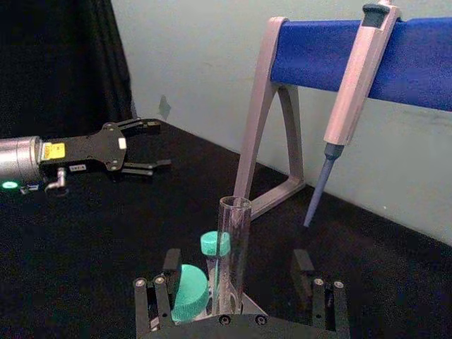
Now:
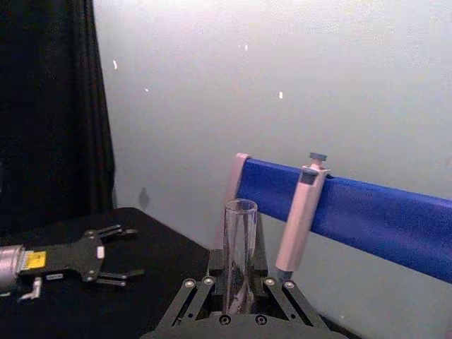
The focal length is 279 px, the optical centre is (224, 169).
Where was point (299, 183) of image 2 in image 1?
[361, 28]
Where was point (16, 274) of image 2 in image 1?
[37, 163]
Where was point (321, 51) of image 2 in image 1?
out of view
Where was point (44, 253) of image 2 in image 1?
[62, 144]
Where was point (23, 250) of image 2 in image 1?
[40, 141]
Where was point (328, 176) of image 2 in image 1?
[398, 19]
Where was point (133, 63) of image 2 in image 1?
out of view
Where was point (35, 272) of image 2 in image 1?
[57, 162]
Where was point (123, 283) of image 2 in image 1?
[151, 173]
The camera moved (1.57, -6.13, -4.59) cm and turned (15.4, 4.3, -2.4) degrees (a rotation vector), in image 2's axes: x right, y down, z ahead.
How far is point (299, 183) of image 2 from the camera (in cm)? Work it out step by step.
Match in image 1: (361, 28)
Lens distortion: small
Corrected for the turn = (361, 28) rotated by (-15.4, -4.3, 2.4) degrees = (329, 120)
Disparity in y = 120 − 183 = -63 px
Pixels from centre = 120 − 169 = -49 px
Depth = (focal length × move down − pixels from centre × move ahead) / disparity = (279 × (-6.13) − (-49) × (-4.59)) / (-63) = (-1710.27 − 224.91) / (-63) = -1935.18 / (-63) = 30.7 cm
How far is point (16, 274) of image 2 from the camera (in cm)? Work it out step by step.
Match in image 1: (37, 163)
Lens distortion: small
Corrected for the turn = (37, 163) rotated by (-15.4, -4.3, 2.4) degrees = (-2, 232)
Disparity in y = 232 − 274 = -42 px
Pixels from centre = 232 − 169 = 63 px
Depth = (focal length × move down − pixels from centre × move ahead) / disparity = (279 × (-6.13) − 63 × (-4.59)) / (-42) = (-1710.27 − (-289.17)) / (-42) = -1421.1 / (-42) = 33.8 cm
